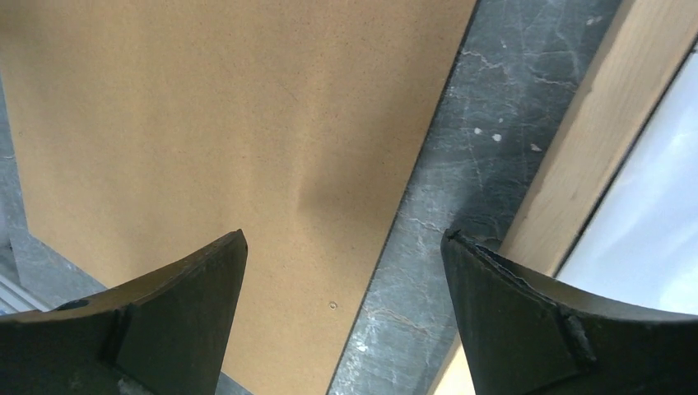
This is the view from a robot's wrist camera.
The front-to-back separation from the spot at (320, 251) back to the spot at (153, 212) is 5.1 centimeters.
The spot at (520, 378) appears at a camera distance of 8.4 centimeters.
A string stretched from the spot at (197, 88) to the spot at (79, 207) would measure 17.1 centimeters.
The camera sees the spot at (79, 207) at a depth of 27.6 centimeters.
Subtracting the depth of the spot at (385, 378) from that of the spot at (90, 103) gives 3.4 centimeters.
